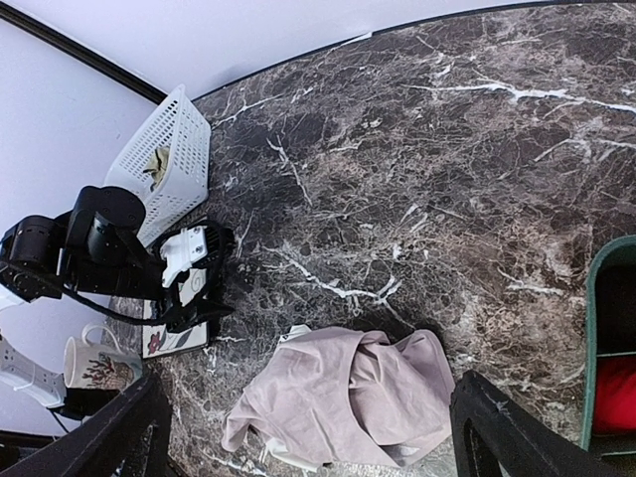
Input: Looking at this photo, what's the depth of point (550, 220)?
Output: About 0.23 m
Input: Can you tell how far point (464, 79) is from the camera?
Output: About 0.32 m
Input: How much distance separates the camera from point (244, 409)?
Output: About 0.29 m
Input: How much larger is the depth of point (337, 118) than that of point (156, 446)?
Output: About 0.35 m
Input: Point (337, 118) and point (44, 82): distance?
Output: About 0.76 m
Input: From where this photo was taken, how far away is point (44, 82)?
Output: About 0.61 m
Input: At what distance from the camera does point (63, 421) appear?
Output: About 0.66 m
